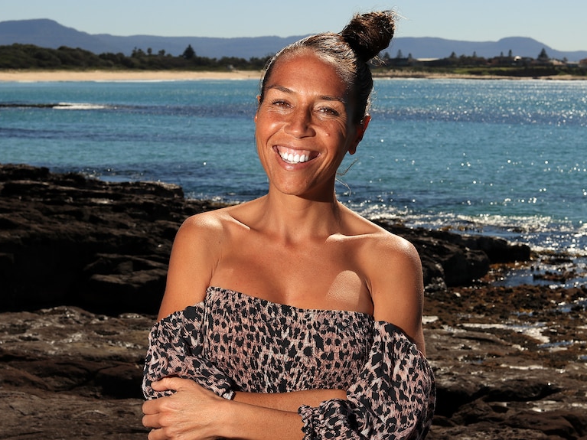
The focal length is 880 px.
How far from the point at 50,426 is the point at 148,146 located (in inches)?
1880

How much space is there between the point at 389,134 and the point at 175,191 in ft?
152

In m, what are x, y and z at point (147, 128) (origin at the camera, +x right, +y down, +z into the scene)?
(-11.18, -6.96, 67.03)

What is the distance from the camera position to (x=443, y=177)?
127 ft

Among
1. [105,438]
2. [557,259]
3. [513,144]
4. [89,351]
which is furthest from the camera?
[513,144]

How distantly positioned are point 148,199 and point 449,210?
12.2 m

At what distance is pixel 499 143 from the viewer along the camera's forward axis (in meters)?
62.6

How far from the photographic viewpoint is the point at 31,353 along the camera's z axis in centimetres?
660

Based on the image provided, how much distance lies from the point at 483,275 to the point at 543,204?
562 inches

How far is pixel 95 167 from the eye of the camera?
3852 centimetres

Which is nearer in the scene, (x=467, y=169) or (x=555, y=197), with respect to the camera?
(x=555, y=197)

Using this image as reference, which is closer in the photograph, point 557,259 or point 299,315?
point 299,315

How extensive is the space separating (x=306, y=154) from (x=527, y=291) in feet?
43.5

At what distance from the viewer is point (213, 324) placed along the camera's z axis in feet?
9.09

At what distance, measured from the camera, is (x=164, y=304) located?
9.27 ft

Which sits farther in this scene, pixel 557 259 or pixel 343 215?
pixel 557 259

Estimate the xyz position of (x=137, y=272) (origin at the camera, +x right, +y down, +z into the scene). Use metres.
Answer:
(-1.79, 0.60, 10.08)

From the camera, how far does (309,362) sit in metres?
2.75

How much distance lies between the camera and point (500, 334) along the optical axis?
11820 mm

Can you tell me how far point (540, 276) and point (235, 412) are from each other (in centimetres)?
1532

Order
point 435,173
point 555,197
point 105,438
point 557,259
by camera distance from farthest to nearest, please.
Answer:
point 435,173
point 555,197
point 557,259
point 105,438

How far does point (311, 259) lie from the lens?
9.59ft

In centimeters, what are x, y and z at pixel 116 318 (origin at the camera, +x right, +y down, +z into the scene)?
(-177, 99, 877)
